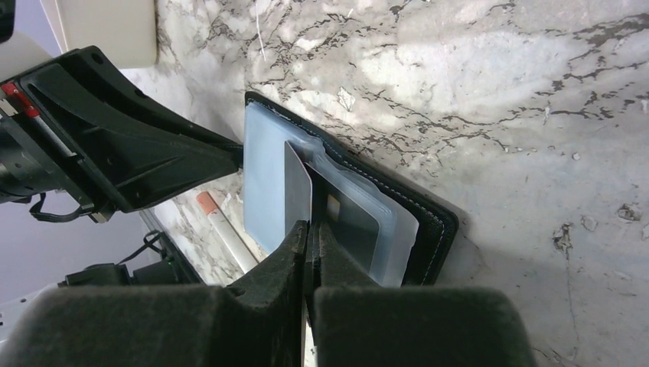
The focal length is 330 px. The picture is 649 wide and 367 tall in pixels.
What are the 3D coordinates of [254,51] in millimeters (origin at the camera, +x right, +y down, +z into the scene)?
(-44, -82, 203)

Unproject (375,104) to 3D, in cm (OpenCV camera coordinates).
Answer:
(2.0, -3.4, 13.9)

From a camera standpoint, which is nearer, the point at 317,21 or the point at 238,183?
the point at 317,21

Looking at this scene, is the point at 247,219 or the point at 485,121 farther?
the point at 247,219

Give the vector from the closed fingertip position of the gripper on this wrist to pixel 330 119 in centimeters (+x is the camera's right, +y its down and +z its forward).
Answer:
(0.8, -5.1, 1.5)

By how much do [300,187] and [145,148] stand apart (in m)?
0.117

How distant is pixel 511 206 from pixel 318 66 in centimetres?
10.5

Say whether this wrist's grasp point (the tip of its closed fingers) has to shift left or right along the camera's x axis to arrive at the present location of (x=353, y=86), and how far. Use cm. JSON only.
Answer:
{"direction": "right", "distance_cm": 1.9}

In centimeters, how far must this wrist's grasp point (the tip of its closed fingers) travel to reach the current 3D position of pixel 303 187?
2.7

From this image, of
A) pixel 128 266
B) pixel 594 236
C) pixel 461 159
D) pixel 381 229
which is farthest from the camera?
pixel 128 266

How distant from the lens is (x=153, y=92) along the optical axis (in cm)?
41.3

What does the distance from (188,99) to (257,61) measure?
0.144 m

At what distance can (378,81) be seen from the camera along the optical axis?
0.442ft

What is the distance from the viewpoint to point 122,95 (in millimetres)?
222

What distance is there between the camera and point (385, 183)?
0.450 ft

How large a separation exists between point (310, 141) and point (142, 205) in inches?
5.59

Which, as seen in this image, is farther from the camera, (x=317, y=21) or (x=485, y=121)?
(x=317, y=21)

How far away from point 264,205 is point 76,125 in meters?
0.122

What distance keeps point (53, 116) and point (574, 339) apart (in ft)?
0.866

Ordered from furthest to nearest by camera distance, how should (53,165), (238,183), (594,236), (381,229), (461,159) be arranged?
1. (238,183)
2. (53,165)
3. (381,229)
4. (461,159)
5. (594,236)

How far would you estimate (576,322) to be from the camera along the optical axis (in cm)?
9.8

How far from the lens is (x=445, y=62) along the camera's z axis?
0.111 m

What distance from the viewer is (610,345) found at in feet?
0.306

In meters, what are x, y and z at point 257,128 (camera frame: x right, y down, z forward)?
(-0.042, -0.034, 0.199)

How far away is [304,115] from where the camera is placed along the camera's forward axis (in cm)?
17.9

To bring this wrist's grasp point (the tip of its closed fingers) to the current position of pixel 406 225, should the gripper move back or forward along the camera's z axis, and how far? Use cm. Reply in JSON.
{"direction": "back", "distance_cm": 1.8}

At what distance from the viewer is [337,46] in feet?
0.485
